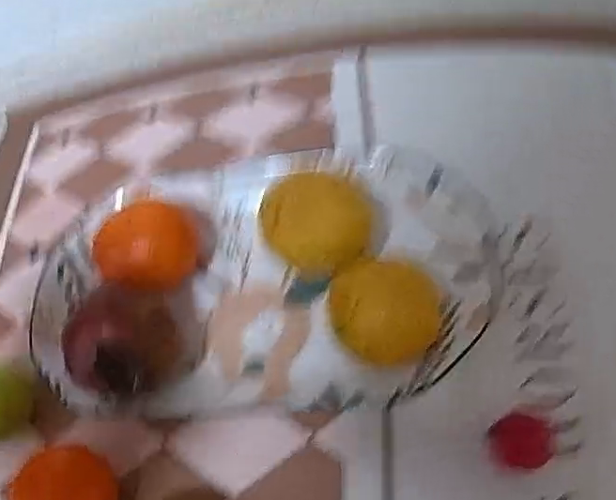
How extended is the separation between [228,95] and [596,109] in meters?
0.277

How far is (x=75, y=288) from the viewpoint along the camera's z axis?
36.2 cm

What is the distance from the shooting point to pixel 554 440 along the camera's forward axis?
0.270 meters

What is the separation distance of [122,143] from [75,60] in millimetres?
107

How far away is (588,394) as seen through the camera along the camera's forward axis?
0.918 ft

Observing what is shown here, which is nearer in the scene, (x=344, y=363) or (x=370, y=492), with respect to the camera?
(x=370, y=492)

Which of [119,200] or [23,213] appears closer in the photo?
[119,200]

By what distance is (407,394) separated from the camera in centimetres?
27.0

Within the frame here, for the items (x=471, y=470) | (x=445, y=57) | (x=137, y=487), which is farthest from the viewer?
(x=445, y=57)

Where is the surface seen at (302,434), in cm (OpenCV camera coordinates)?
(-0.2, 9.8, 29.6)

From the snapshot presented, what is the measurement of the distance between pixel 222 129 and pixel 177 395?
21.3 cm

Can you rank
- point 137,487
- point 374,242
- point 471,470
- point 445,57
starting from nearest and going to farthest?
point 471,470, point 137,487, point 374,242, point 445,57

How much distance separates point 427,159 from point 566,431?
194mm

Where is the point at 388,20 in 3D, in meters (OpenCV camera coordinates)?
(0.067, -0.196, 0.457)

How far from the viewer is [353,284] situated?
0.271 metres

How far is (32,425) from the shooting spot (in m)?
0.331

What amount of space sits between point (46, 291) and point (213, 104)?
19.6 cm

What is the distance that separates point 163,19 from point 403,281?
333 mm

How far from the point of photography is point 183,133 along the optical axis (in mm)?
439

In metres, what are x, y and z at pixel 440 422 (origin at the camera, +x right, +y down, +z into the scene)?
(0.070, 0.087, 0.287)

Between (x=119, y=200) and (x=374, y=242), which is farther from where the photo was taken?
(x=119, y=200)

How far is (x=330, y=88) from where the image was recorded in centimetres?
43.4

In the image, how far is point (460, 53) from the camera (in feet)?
1.419
